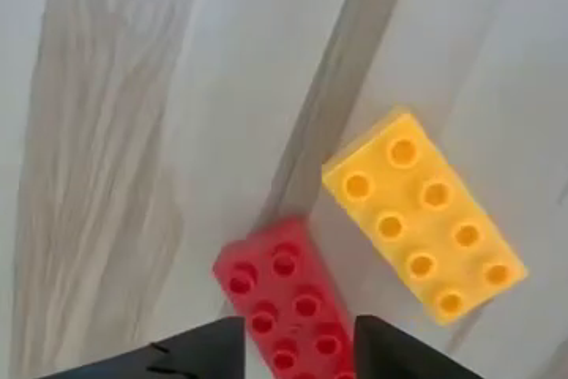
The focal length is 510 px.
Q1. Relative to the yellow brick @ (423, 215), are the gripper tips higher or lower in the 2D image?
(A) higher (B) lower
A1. B

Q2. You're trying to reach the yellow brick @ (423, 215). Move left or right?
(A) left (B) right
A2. B

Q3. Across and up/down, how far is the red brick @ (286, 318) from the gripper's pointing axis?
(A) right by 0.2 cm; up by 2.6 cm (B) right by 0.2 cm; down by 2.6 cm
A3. B

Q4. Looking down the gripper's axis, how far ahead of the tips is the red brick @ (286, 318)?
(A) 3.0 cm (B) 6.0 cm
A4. B

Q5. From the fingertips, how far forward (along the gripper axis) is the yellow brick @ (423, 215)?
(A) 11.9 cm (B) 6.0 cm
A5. B

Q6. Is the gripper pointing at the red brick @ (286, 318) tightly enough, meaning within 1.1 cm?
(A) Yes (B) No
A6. B

